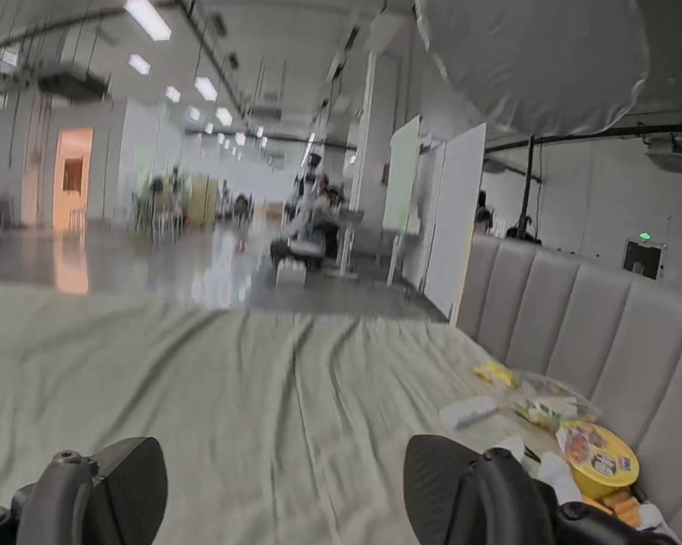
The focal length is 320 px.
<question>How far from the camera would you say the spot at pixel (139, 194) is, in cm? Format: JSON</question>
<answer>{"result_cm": 576.6}</answer>
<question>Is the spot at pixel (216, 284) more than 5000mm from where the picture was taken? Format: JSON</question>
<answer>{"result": false}</answer>
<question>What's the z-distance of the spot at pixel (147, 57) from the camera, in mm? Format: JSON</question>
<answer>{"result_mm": 5161}</answer>
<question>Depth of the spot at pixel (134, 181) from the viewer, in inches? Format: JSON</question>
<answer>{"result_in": 226.3}</answer>
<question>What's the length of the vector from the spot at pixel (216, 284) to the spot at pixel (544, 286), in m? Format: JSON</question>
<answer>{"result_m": 2.997}</answer>
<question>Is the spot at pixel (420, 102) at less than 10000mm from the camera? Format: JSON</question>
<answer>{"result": true}</answer>
